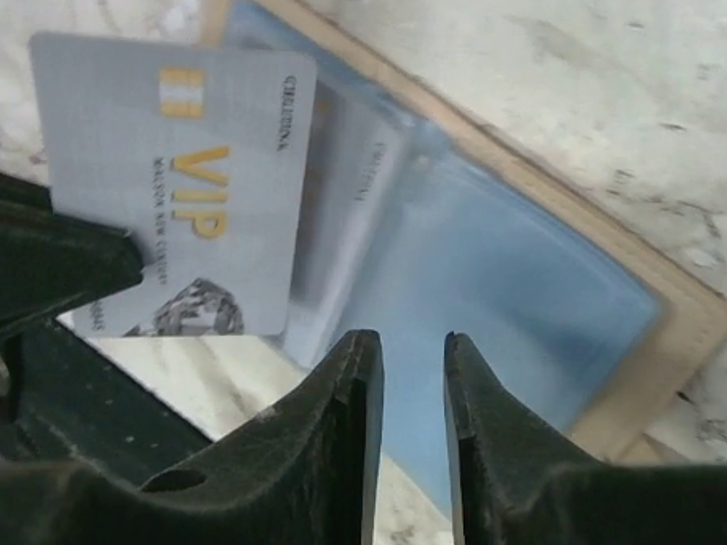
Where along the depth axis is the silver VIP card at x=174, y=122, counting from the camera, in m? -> 0.14 m
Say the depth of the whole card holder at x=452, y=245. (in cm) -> 18 cm
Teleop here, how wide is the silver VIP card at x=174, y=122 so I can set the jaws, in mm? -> 52 mm
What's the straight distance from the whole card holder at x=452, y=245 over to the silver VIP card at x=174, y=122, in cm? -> 7 cm
